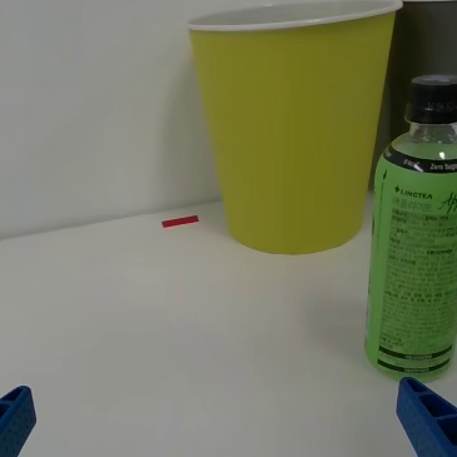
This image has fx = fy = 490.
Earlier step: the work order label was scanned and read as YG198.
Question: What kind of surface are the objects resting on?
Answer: A plain white surface

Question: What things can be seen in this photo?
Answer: There is a yellow-green bin, a green bottle with a black cap, a small red strip, part of a dark grey object behind the bin, and two blue gripper tips.

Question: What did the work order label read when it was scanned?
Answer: The work order label read YG198.

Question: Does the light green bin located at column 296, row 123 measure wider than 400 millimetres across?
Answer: no

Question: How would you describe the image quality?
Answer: Slightly soft and a bit dim

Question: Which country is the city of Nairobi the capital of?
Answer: Kenya

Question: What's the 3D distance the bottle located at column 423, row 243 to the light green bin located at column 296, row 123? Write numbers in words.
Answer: one hundred ninety-four millimetres

